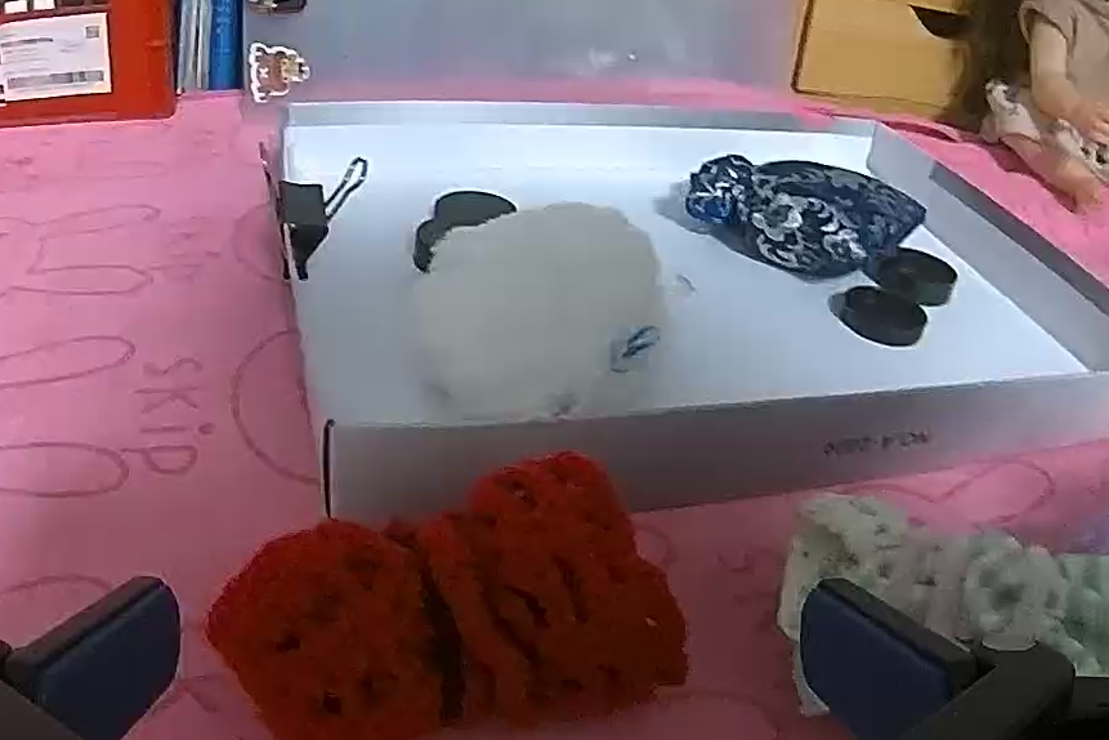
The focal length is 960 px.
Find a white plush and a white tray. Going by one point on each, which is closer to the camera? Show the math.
White plush: at (540, 315), depth ~ 26.6 cm
White tray: at (759, 431), depth ~ 24.1 cm
Comparison: 24.1 < 26.6
Closer: white tray
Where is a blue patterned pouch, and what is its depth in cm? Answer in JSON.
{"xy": [797, 218], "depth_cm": 35.4}
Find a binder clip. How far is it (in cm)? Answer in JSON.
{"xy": [308, 224], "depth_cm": 29.9}
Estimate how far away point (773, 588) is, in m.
0.228
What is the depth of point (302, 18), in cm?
46.0
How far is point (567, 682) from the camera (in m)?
0.168
